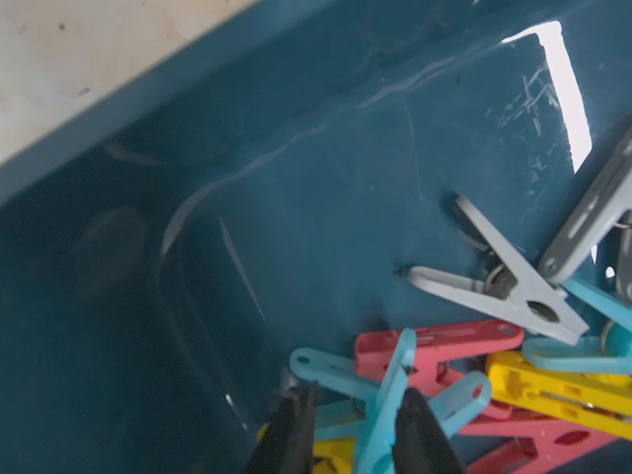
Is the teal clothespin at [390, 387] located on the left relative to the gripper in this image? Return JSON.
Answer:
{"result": false}
